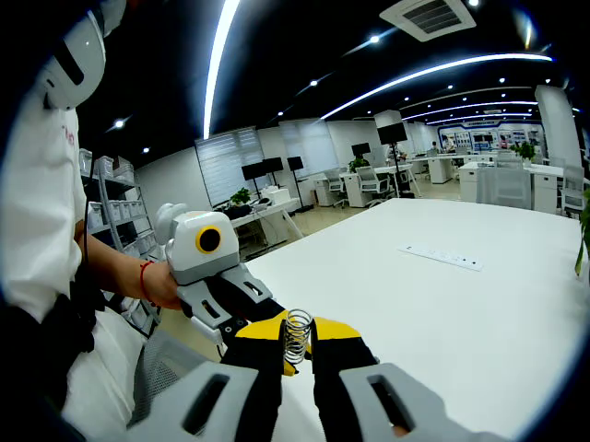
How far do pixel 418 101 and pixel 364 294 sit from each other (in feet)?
21.240

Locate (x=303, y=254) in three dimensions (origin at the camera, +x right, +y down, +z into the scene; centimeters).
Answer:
(1.9, 10.4, 75.7)

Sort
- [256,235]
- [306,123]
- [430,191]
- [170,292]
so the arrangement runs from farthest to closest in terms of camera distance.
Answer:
[306,123]
[430,191]
[256,235]
[170,292]

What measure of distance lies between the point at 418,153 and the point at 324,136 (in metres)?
3.464

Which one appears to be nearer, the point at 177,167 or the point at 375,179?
the point at 375,179

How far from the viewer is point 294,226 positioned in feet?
8.311

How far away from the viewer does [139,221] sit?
8.091ft

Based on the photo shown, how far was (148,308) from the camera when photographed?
156.6 cm

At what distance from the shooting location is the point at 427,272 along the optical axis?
0.416 metres

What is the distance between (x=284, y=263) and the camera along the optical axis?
0.725 metres

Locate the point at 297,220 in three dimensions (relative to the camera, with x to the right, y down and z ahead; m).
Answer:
(-0.035, -0.178, 4.494)

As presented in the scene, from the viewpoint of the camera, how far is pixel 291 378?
0.851 ft

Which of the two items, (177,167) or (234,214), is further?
(177,167)

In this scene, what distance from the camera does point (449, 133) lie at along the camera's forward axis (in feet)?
16.563

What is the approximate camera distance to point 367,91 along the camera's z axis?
3.346m

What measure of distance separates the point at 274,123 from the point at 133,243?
175.35 inches

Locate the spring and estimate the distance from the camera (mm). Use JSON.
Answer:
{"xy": [295, 336], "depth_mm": 106}

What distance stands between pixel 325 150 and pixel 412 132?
3546mm
